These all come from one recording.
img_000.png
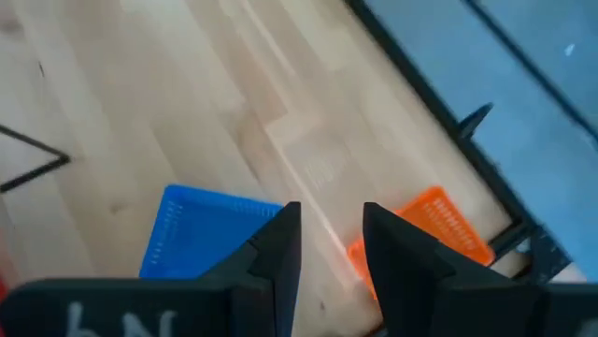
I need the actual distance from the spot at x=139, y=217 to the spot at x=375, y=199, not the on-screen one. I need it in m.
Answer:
0.325 m
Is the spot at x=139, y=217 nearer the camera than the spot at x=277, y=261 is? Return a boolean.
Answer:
false
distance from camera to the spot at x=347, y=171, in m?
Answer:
0.452 m
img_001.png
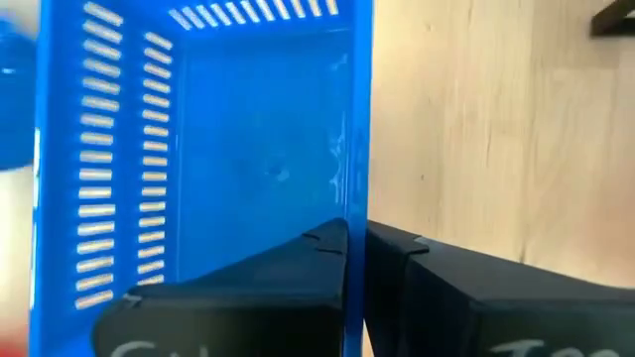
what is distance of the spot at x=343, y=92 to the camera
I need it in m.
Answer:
0.158 m
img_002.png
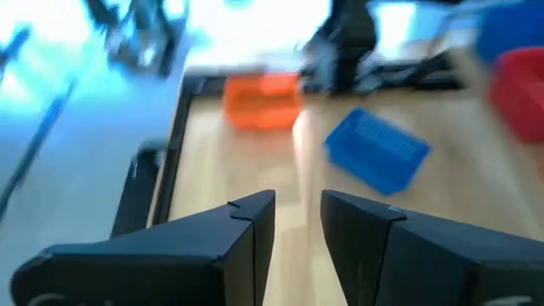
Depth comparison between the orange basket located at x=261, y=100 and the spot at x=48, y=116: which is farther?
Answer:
the spot at x=48, y=116
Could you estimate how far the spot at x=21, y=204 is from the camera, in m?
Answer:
1.359 m
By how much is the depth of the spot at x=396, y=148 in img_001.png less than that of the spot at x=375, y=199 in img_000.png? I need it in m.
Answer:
0.240 m
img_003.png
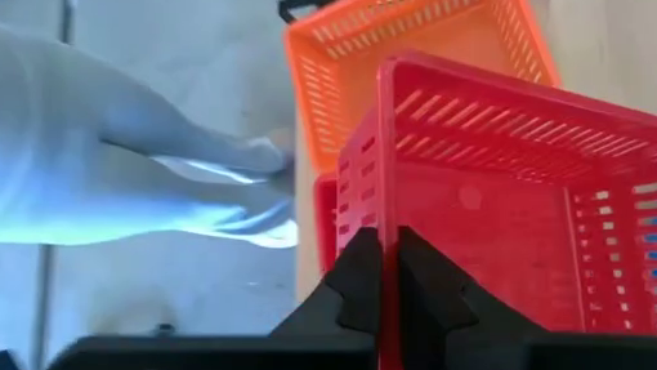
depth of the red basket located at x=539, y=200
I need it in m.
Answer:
0.203 m
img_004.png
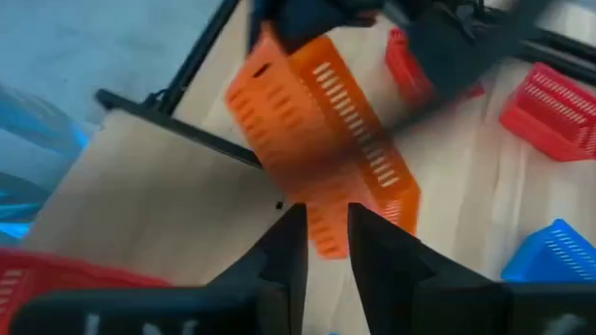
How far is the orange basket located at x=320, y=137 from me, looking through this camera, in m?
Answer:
0.184 m
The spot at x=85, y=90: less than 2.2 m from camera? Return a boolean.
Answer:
true
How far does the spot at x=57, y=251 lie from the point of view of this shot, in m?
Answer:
0.285 m
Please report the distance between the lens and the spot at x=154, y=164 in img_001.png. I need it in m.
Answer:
0.160 m
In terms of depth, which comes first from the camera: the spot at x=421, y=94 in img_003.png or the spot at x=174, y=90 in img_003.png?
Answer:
the spot at x=421, y=94 in img_003.png
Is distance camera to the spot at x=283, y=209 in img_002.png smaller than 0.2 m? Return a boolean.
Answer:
false
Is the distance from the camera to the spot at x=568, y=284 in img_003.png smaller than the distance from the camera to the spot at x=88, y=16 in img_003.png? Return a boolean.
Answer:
true
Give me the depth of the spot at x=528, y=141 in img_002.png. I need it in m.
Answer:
0.360 m
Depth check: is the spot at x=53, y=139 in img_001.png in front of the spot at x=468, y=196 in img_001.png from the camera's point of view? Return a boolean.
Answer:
true
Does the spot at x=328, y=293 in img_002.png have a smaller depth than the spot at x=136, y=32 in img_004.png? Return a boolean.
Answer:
true
